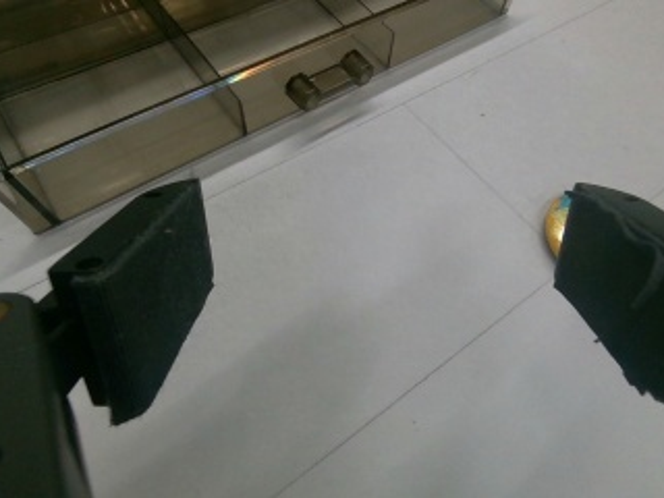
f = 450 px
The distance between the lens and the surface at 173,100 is 14.5 centimeters.
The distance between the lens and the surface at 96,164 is 14.6 centimeters.
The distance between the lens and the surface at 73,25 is 19.9 centimeters.
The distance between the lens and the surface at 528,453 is 12.3 centimeters.
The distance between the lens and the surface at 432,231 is 15.9 centimeters.
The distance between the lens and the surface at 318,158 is 17.4 centimeters.
